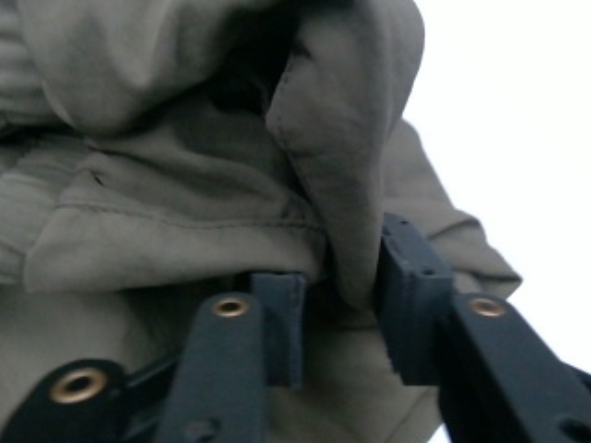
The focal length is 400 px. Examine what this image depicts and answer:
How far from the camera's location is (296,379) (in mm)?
81

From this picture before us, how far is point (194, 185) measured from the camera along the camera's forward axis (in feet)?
0.304

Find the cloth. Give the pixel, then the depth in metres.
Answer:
(346, 139), 0.076 metres

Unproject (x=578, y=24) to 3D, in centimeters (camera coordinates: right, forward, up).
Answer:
(18.6, 25.7, 12.9)

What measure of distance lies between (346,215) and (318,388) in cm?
4.4

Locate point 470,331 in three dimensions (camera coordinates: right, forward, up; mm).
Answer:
(29, 66, -18)

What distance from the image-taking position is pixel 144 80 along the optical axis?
0.275 ft

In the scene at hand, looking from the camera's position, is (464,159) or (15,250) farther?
(464,159)

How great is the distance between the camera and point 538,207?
7.05 inches

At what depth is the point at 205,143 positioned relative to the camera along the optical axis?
0.094 meters

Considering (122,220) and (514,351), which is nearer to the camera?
(514,351)

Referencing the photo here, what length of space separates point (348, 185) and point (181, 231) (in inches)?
1.47

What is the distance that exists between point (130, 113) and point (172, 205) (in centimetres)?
2.2

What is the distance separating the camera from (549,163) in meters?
0.194

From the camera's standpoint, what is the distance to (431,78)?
200 millimetres

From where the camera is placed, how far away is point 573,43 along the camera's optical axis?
24.6 centimetres

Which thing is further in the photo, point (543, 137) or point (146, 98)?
point (543, 137)
